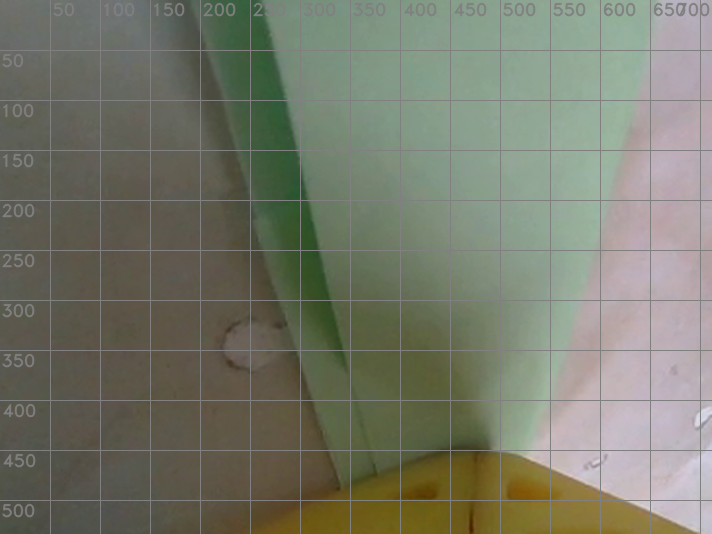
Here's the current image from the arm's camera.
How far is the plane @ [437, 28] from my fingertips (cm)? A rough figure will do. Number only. 6
